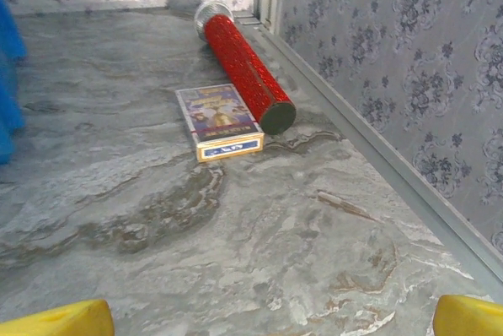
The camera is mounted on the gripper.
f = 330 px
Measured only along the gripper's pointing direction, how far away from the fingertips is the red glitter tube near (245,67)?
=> About 28.2 cm, forward only.
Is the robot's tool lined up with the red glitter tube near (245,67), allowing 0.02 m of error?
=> no
